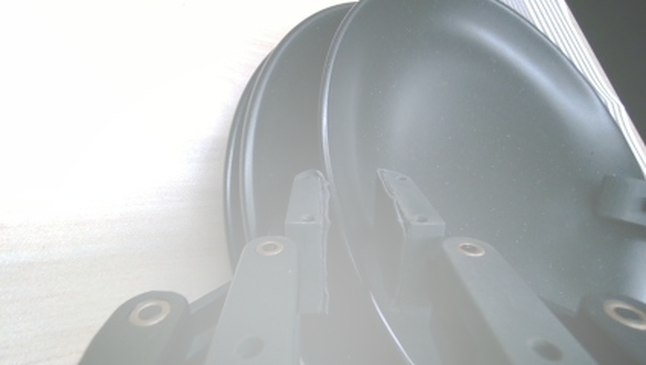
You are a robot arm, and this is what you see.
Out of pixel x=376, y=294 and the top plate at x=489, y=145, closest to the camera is pixel x=376, y=294.
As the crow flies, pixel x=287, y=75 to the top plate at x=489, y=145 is 12.6 centimetres.
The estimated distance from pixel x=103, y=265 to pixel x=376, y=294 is 8.3 centimetres.
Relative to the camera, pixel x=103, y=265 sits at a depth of 10.1 centimetres.
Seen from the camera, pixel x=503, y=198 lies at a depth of 17.4 centimetres.
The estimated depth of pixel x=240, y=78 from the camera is 15.2 centimetres.
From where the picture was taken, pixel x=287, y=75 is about 11.7 centimetres away.
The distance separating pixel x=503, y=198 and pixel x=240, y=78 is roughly 14.7 centimetres.
